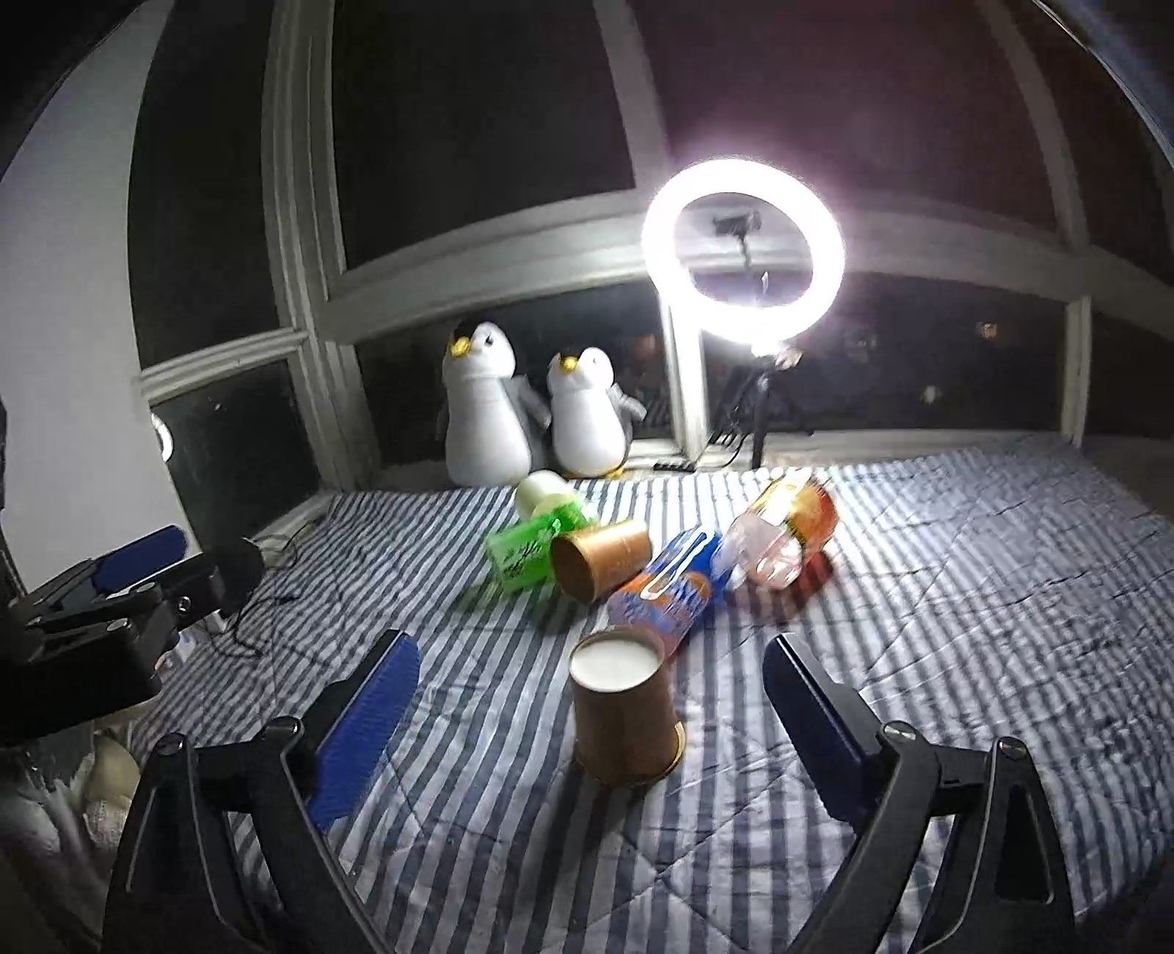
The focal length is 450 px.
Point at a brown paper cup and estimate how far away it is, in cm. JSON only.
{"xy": [593, 561], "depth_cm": 40.9}
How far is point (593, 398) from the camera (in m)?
0.702
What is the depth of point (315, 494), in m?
0.900
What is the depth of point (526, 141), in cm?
59.1
